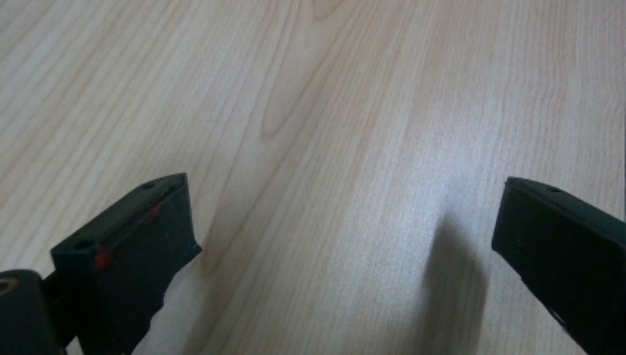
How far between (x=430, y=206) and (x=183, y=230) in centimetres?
7.8

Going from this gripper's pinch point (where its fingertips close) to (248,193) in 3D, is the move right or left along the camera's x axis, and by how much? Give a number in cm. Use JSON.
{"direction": "left", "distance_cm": 3.1}

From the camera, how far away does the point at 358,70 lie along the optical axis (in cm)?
12.7

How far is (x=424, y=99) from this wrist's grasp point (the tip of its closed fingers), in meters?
0.051

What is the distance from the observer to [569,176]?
11.5 cm

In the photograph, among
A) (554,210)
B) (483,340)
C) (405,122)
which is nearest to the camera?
(554,210)

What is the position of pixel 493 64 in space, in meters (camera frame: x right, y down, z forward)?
(0.074, -0.046, 0.130)

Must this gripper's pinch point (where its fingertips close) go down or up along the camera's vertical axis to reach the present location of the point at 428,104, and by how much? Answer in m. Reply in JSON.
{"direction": "up", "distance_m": 0.036}

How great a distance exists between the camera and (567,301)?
67 mm

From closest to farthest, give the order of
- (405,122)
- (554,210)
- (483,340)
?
(554,210) → (483,340) → (405,122)

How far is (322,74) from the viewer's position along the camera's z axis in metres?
0.126

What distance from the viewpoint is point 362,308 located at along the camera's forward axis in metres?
0.098

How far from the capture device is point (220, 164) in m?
0.112

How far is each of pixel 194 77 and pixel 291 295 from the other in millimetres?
89

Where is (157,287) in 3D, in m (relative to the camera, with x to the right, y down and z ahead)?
(-0.035, 0.025, 0.072)

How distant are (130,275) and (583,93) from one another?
16.6 cm

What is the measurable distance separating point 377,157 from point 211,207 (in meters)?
0.060

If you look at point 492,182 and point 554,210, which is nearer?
point 554,210

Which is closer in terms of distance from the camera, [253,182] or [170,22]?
[253,182]

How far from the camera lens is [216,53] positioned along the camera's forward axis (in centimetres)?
12.9

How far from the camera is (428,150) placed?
0.116m

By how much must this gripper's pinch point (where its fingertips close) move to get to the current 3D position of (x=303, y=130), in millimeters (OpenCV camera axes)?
(-13, -25, 4)

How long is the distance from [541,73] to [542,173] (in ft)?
0.148

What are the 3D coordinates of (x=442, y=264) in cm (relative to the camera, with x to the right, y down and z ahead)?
(4.2, 2.8, 10.3)

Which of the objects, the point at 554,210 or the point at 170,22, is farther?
the point at 170,22

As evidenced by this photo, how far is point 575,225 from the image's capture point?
6.4cm

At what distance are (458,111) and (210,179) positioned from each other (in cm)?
9.5
